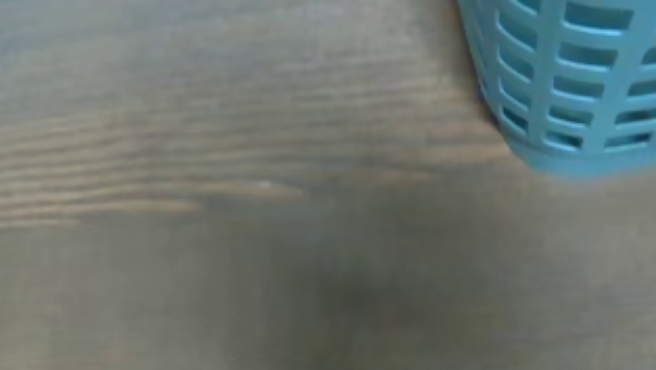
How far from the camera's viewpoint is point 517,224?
359mm

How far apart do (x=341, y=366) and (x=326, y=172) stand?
11.3 centimetres

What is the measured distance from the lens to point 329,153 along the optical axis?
39.7cm

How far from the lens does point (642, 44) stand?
25.2 cm

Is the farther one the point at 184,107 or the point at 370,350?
the point at 184,107

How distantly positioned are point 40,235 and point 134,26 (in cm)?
16.1

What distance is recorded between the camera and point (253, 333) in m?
0.349

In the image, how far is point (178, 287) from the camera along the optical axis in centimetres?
36.8

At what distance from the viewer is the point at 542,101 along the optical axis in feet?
0.975

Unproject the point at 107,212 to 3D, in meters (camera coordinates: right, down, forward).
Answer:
(-0.131, 0.016, 0.398)

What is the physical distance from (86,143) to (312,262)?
0.557 feet

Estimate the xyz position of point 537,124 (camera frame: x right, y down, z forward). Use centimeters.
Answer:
(9.6, -2.7, 31.8)

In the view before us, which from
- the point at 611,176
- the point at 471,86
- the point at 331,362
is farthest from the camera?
the point at 471,86

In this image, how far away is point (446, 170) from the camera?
0.381 meters

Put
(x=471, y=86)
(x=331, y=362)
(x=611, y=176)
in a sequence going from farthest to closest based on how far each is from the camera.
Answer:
(x=471, y=86), (x=611, y=176), (x=331, y=362)

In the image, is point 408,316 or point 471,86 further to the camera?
point 471,86

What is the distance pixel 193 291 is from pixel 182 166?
0.268ft

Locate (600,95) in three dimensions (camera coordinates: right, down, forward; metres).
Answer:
(0.111, -0.036, 0.283)

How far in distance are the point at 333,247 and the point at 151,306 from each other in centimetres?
10.4

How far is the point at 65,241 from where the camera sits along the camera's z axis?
392 mm

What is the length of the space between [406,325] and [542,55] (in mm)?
146

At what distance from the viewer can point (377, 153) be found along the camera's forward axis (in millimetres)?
392
